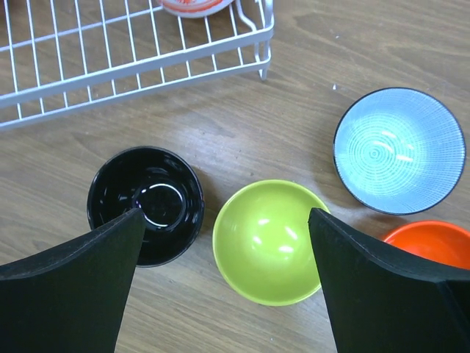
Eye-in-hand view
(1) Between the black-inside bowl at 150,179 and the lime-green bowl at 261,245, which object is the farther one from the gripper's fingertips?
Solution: The black-inside bowl
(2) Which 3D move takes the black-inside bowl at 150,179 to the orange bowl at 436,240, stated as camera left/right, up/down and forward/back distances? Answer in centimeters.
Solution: Right: 28.1 cm, down: 5.7 cm and back: 4.7 cm
